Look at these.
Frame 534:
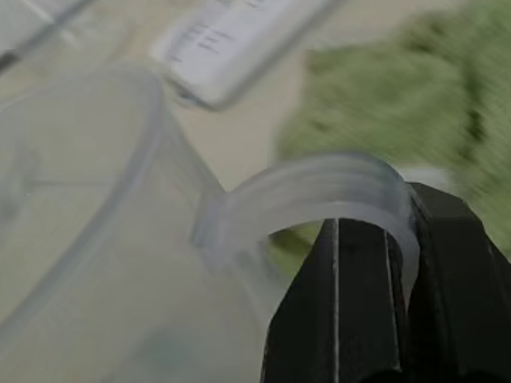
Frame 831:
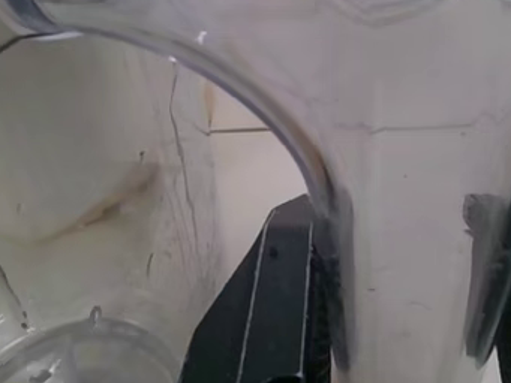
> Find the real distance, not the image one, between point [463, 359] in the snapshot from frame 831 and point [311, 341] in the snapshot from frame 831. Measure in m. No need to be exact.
Roughly 0.03 m
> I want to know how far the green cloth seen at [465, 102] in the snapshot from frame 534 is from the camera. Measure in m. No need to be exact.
Roughly 0.21 m
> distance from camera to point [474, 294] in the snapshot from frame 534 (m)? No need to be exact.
Roughly 0.07 m
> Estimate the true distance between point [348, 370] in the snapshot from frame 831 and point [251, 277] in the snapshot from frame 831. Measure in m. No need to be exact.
Roughly 0.02 m
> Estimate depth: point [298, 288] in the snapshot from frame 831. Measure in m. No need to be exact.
Roughly 0.07 m
